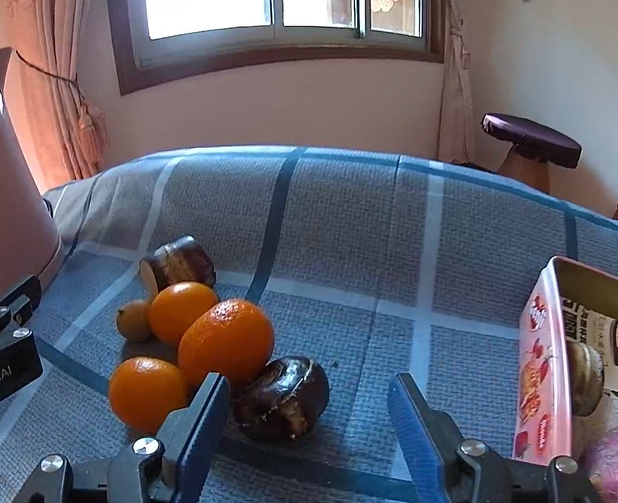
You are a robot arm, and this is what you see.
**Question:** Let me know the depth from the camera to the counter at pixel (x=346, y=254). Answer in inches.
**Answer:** roughly 8.5 inches

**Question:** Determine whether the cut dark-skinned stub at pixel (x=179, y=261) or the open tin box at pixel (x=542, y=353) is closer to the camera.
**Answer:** the open tin box

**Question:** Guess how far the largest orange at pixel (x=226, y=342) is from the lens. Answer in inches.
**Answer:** roughly 5.4 inches

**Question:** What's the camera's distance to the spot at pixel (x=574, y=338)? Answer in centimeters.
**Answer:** roughly 16.1 centimeters

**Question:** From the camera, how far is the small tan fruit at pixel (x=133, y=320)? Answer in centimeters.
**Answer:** roughly 17.3 centimeters

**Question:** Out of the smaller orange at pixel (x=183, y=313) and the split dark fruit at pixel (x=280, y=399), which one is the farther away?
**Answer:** the smaller orange

